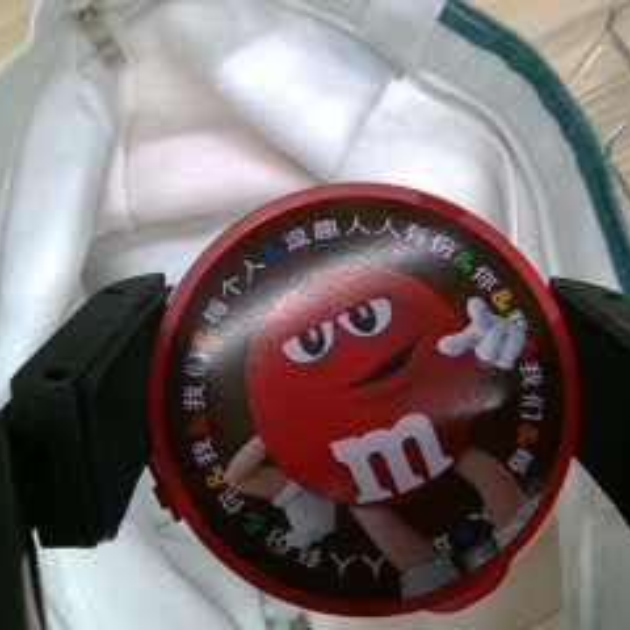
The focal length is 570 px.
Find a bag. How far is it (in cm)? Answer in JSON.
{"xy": [171, 111], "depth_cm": 25.3}
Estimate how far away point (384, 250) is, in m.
0.076
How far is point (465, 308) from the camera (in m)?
0.075
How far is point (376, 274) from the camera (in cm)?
7.6
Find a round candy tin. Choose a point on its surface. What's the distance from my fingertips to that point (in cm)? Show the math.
Where the fingertips would meet: at (368, 325), depth: about 11.2 cm
Round candy tin: at (366, 379), depth: about 7.3 cm
Ahead = object depth - fingertip depth = 7.3 - 11.2 = -3.9 cm
Right of the fingertips: about -0.4 cm
Down from the fingertips: about 0.6 cm
Total distance = sqrt(ahead^2 + right^2 + down^2) = sqrt((-3.9)^2 + (-0.4)^2 + 0.6^2) = 4.0 cm
